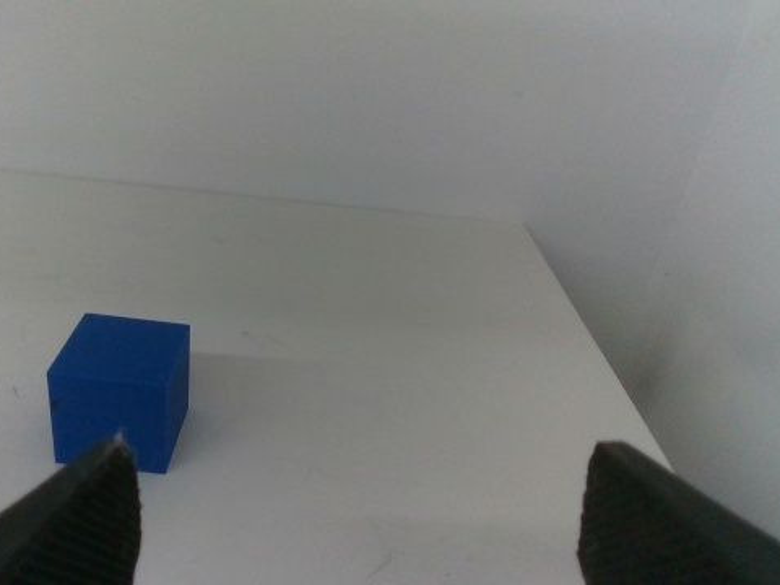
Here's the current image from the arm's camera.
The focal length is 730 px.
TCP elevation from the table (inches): 6.4
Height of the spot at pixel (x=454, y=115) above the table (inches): 3.7
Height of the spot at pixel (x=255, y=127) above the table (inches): 2.4
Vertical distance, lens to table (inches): 9.7
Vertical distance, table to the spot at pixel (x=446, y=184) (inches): 1.2
